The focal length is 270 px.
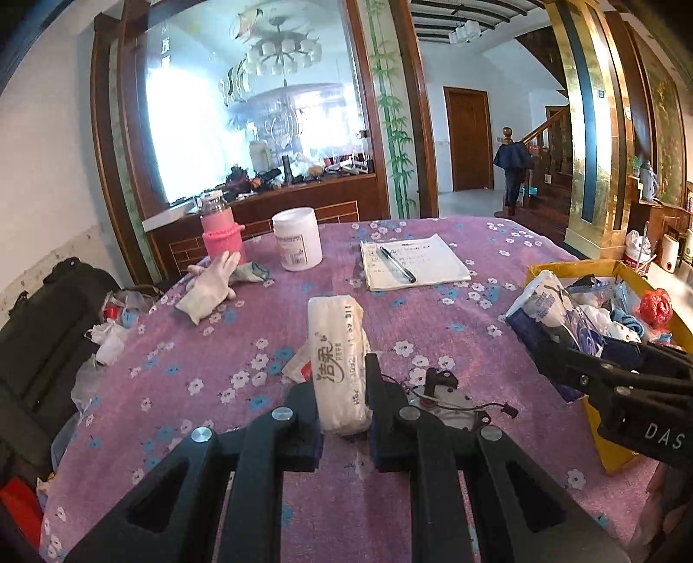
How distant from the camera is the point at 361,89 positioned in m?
0.929

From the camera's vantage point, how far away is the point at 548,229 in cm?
209.5

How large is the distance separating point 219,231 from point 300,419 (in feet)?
1.585

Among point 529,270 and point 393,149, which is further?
point 393,149

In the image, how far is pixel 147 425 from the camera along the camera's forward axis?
21.7cm

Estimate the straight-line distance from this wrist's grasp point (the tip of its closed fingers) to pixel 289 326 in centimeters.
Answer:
24.3

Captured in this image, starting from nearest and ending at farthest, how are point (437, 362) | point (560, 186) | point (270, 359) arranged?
point (437, 362) → point (270, 359) → point (560, 186)

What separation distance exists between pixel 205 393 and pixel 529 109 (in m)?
6.192

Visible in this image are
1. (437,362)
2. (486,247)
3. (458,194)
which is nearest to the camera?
(437,362)

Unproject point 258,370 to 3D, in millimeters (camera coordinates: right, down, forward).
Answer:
(-103, 91, 293)

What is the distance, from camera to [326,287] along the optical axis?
437mm

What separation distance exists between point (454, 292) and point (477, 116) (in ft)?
16.812

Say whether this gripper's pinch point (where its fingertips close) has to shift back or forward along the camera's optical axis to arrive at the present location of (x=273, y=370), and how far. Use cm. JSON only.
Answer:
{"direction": "forward", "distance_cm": 15.8}

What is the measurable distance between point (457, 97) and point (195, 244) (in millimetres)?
4830

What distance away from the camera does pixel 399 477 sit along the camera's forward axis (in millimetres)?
165

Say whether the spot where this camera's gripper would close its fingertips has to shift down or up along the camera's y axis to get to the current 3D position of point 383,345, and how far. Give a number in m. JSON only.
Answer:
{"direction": "down", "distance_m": 0.027}

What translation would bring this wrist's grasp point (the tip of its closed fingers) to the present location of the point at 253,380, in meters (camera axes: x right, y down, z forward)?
(-0.104, 0.065, 0.146)

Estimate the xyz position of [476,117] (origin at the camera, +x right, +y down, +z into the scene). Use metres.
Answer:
(2.388, -3.197, 3.661)

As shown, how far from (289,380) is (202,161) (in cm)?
144.0

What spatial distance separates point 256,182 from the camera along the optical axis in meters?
1.105

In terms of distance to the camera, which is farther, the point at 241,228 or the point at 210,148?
the point at 210,148

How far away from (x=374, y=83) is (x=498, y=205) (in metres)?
3.272

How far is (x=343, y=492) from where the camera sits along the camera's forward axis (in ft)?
0.529

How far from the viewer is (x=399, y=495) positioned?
0.152 metres

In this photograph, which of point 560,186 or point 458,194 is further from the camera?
point 458,194

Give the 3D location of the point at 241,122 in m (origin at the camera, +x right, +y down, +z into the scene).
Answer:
(-0.527, -0.863, 1.080)

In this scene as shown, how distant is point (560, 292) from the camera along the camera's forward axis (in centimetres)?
12.5
